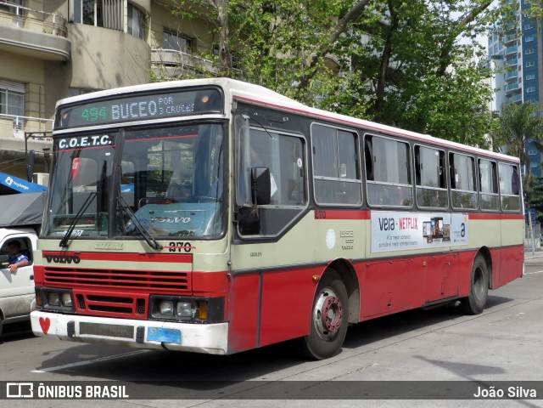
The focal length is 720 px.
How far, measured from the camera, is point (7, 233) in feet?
38.2

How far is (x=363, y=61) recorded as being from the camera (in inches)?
1101

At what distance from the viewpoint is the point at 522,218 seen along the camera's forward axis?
15930 mm

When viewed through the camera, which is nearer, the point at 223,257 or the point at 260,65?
the point at 223,257

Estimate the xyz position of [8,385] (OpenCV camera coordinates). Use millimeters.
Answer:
(-2792, 1926, 7633)

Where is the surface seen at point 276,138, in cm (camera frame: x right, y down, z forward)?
(5, -75, 820)

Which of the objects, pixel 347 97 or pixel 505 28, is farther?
pixel 505 28

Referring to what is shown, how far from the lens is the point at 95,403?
6859 millimetres

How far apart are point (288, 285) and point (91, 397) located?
2430 millimetres

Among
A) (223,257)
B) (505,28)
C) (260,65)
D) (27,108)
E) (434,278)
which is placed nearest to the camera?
(223,257)

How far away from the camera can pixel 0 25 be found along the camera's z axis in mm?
21406

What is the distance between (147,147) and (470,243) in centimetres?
760

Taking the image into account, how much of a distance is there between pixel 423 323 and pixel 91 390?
6.80m

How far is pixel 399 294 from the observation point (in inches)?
419

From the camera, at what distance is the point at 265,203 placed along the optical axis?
7.57 metres

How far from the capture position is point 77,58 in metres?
23.4

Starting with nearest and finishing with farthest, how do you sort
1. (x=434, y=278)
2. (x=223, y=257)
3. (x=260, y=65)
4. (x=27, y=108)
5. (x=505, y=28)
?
(x=223, y=257) → (x=434, y=278) → (x=260, y=65) → (x=27, y=108) → (x=505, y=28)

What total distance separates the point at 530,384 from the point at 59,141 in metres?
5.85

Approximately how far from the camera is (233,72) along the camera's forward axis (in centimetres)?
1914

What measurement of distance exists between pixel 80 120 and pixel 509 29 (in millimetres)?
24226

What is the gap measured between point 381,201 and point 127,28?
55.5 feet

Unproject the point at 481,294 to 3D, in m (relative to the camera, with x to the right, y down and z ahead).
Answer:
(4.02, 1.73, 13.73)

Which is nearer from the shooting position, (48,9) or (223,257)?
(223,257)
